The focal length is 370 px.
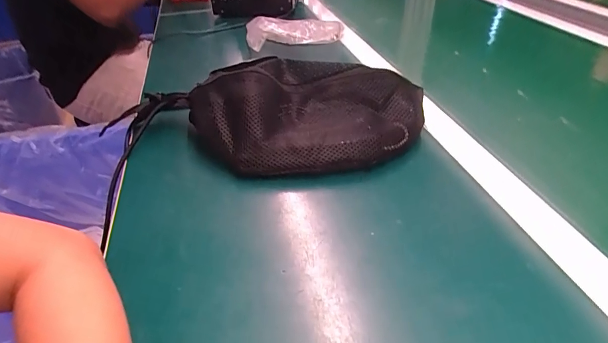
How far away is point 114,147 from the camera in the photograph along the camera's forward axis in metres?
0.802

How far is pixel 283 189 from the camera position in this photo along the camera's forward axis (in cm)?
38.5

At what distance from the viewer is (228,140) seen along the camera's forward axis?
0.389 metres

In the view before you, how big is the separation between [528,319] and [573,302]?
3.6 centimetres

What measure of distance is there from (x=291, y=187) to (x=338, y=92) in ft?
0.407

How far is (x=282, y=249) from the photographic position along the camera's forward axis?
1.035ft

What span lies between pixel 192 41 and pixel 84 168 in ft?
1.198

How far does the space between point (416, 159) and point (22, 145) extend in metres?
0.776

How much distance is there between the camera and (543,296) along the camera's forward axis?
0.871ft

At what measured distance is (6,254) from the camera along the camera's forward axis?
0.212 m

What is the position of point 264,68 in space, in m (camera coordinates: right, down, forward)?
(-0.045, -0.116, 0.422)

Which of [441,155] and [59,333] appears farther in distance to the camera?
[441,155]

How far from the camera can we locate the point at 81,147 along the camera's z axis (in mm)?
795

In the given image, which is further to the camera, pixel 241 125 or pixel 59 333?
pixel 241 125

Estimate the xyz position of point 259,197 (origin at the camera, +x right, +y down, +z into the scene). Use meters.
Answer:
(-0.044, 0.025, 0.371)

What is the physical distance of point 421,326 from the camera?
0.257 meters

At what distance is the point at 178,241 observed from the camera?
327 millimetres

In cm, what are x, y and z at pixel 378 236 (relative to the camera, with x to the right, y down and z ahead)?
(6.4, 5.6, 32.0)

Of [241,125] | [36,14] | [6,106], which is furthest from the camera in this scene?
[6,106]

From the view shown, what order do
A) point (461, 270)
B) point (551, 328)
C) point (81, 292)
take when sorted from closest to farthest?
point (81, 292) < point (551, 328) < point (461, 270)

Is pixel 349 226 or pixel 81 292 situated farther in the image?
pixel 349 226

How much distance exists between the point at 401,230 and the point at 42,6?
3.069 feet

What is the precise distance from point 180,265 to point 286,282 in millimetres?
91
